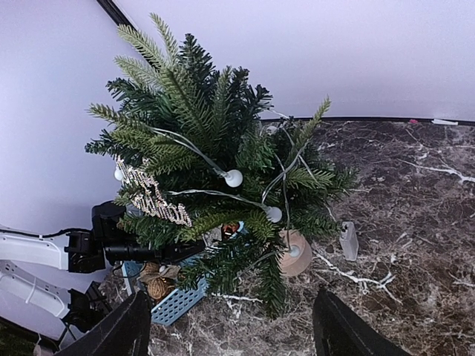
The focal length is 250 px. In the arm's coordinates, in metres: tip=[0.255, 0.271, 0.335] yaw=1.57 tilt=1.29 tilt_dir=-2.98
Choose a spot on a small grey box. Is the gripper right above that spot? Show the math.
Small grey box: pixel (347, 241)
Where the gripper would land: (340, 351)
Error right in the image: about 0.049 m
Error up in the image: about 0.146 m
Image right, in the arm's axes = (cos(yaw), sin(yaw)) = (cos(1.57), sin(1.57)) = (0.001, 1.000)
Image up, in the arm's axes = (-sin(yaw), cos(yaw)) = (-1.000, 0.001)
Move = error right * image right + error up * image up = 0.049 * (0.001, 1.000) + 0.146 * (-1.000, 0.001) = (-0.146, 0.049) m
Goal = tip + move = (0.255, 0.271) + (-0.146, 0.049) = (0.109, 0.320) m
Distance to move = sqrt((-0.146)^2 + 0.049^2) = 0.154 m
Lined up (within 0.02 m)? 0.154 >= 0.02, so no
